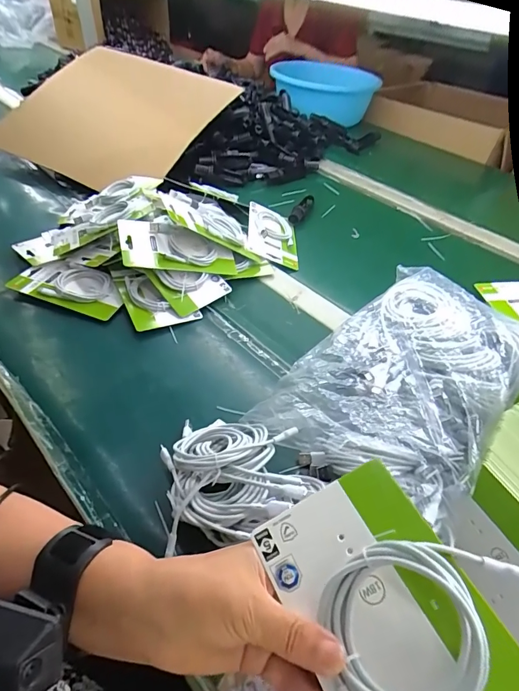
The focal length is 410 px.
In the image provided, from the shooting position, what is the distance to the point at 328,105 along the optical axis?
3.895 feet

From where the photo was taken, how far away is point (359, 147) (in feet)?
3.660

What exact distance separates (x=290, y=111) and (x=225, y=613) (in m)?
1.196

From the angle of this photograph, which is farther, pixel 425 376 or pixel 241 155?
pixel 241 155

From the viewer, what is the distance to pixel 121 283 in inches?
25.02

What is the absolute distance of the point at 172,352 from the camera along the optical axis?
570mm

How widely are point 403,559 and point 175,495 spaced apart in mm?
223

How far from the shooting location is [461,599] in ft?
0.678

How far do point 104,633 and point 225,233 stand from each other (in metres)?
0.546

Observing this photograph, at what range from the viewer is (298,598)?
9.47 inches

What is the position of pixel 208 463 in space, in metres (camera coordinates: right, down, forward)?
(-0.047, 0.109, 0.375)

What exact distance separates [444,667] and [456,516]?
169 mm

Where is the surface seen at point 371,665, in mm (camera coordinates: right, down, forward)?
(60, 170, 217)

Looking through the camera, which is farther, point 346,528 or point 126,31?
point 126,31

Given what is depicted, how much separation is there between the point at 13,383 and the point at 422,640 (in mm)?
498

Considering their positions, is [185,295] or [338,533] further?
[185,295]

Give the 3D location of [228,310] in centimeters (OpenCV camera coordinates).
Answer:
(-4.9, -5.4, 63.9)

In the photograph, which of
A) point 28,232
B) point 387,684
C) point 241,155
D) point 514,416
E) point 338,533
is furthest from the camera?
point 241,155

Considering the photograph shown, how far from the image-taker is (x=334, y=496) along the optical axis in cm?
26.6

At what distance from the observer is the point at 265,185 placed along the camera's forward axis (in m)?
0.958

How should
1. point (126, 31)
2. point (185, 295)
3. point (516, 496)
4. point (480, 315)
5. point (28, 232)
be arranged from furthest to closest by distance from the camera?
1. point (126, 31)
2. point (28, 232)
3. point (185, 295)
4. point (480, 315)
5. point (516, 496)

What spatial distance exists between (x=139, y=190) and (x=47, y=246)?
0.189 meters

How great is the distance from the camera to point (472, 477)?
13.88 inches
